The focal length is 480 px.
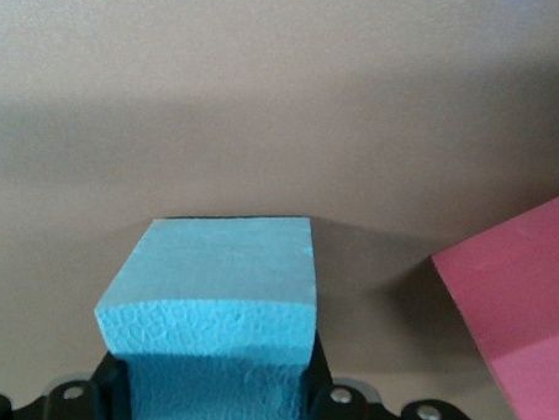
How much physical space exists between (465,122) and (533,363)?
0.254 ft

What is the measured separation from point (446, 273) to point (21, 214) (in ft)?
0.535

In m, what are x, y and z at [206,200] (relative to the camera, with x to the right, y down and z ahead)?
(-0.028, -0.004, 0.179)

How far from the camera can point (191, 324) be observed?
0.124 m

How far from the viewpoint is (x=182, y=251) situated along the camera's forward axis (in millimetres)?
151

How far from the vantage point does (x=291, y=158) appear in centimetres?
17.1

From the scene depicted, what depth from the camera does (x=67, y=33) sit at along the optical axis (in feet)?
0.520

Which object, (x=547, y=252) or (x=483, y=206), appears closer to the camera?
(x=547, y=252)

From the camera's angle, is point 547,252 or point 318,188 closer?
point 547,252

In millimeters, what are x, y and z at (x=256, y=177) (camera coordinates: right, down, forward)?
(-9, -12, 175)

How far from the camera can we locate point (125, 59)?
0.161 metres

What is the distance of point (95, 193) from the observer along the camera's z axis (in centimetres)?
18.0

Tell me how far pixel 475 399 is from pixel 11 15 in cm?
23.3

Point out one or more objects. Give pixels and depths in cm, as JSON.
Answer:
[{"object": "light blue block", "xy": [210, 335], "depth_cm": 12.6}, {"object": "red block", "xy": [557, 330], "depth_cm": 12.8}]

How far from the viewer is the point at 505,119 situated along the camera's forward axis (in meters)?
0.163

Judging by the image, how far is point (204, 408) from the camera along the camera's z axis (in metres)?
0.133

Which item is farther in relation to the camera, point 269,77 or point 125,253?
point 125,253

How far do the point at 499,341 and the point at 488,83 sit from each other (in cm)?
8.1
